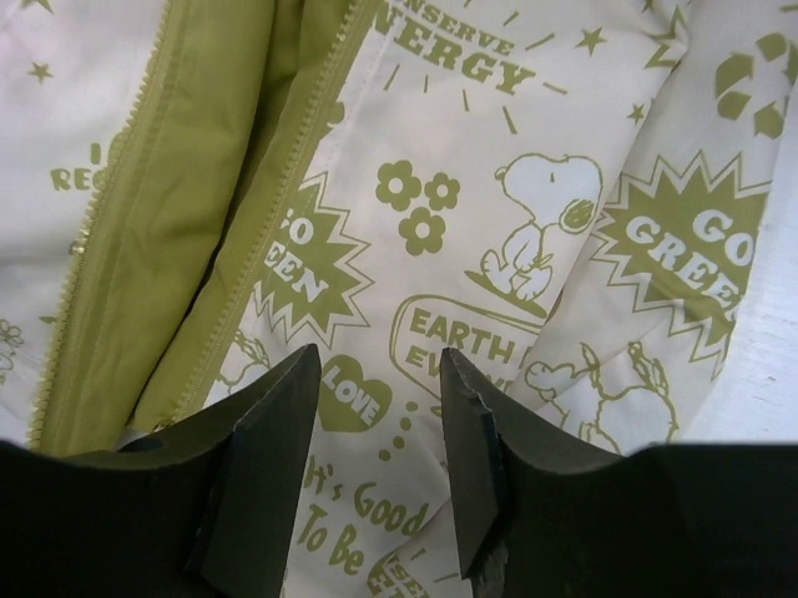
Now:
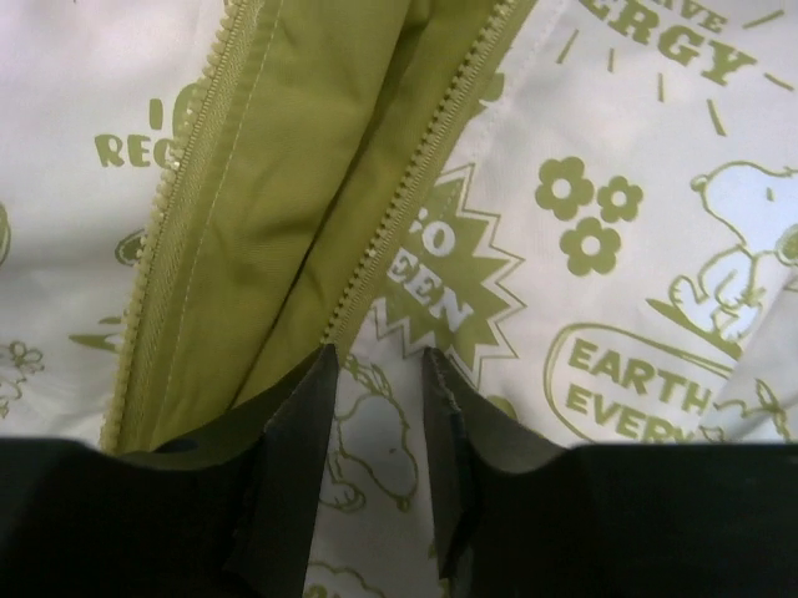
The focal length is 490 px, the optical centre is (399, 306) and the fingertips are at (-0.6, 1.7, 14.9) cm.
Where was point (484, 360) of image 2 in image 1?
[337, 326]
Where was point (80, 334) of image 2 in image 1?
[47, 315]
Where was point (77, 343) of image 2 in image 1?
[46, 322]
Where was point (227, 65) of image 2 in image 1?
[143, 116]
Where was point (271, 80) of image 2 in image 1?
[172, 123]
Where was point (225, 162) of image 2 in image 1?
[139, 183]
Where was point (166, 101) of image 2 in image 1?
[103, 144]
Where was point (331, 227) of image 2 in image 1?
[231, 232]
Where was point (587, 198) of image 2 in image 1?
[417, 192]
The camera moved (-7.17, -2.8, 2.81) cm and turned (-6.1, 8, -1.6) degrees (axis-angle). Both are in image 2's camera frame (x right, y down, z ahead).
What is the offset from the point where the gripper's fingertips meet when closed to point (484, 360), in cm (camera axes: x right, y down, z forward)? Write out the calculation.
In image 1: (337, 326)
Lens distortion: small
Without the rotation = (337, 326) rotated by (6.1, -8, 1.6) degrees = (266, 271)
Parallax in x = 266 - 484 = -218 px
Pixels from centre = 266 - 399 = -133 px
Depth = (focal length · move right - pixels from centre · move ahead) / parallax = (490 · (-7.17) - (-133) · 2.81) / (-218) = (-3513.3 - (-373.73)) / (-218) = -3139.57 / (-218) = 14.4 cm
Right of the camera = (x - centre x) · depth / focal length = (484 - 399) · 14.4 / 490 = 2.5 cm
Down from the camera = (y - centre y) · depth / focal length = (360 - 306) · 14.4 / 490 = 1.6 cm
Offset = (right, down, depth) - fingertips = (2.5, 1.6, 14.4) - (-0.6, 1.7, 14.9) = (3.1, -0.1, -0.5) cm
Between the fingers? maybe
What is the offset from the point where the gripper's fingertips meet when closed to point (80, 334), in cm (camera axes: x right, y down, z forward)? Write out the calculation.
In image 1: (47, 315)
Lens distortion: small
Without the rotation = (47, 315) rotated by (6.1, -8, 1.6) degrees = (-71, 248)
Parallax in x = -71 - 80 = -151 px
Pixels from centre = -71 - 399 = -470 px
Depth = (focal length · move right - pixels from centre · move ahead) / parallax = (490 · (-7.17) - (-470) · 2.81) / (-151) = (-3513.3 - (-1320.7)) / (-151) = -2192.6 / (-151) = 14.5 cm
Right of the camera ≈ -9.6 cm
Down from the camera ≈ 0.8 cm
Offset = (right, down, depth) - fingertips = (-9.6, 0.8, 14.5) - (-0.6, 1.7, 14.9) = (-9.0, -0.9, -0.4) cm
Between the fingers? no
